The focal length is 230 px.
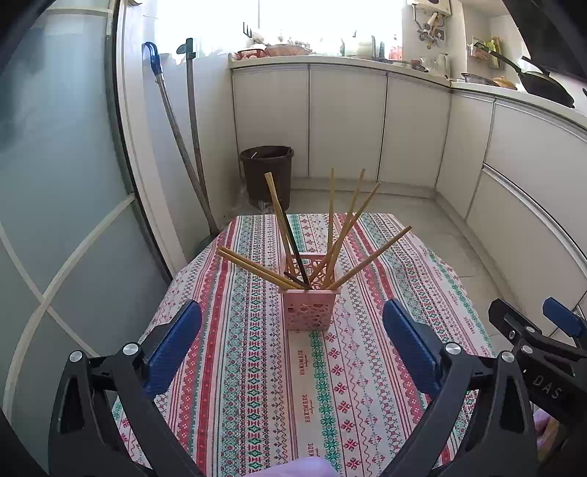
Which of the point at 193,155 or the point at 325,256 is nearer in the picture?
the point at 325,256

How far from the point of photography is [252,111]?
1.05 metres

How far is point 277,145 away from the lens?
1156 millimetres

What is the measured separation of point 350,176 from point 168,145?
0.98 metres

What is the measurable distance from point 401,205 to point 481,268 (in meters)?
0.60

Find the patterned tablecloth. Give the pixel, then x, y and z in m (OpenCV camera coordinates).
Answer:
(257, 367), at (-0.051, 0.181, 0.282)

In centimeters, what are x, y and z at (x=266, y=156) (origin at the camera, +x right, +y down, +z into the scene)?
(-14.4, -43.4, 113.0)

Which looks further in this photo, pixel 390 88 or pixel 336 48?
pixel 336 48

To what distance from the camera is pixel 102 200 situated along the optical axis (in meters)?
0.26

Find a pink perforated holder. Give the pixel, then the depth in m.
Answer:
[309,307], 0.297 m

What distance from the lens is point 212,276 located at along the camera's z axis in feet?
1.42

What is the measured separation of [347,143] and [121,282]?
1164 millimetres

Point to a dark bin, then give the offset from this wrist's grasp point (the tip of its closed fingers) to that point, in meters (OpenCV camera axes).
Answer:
(256, 183), offset (-0.168, -0.292, 0.882)

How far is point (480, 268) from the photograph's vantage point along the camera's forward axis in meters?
0.76

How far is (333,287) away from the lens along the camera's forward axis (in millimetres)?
272

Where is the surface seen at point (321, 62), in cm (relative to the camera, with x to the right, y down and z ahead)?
(13.5, -86.7, 85.5)

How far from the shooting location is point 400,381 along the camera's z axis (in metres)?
0.25

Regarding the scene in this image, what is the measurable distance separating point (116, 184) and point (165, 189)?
11.42 inches

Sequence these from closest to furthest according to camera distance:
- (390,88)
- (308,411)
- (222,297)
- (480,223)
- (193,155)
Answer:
(308,411) → (222,297) → (193,155) → (480,223) → (390,88)

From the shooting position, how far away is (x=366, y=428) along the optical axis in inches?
7.94
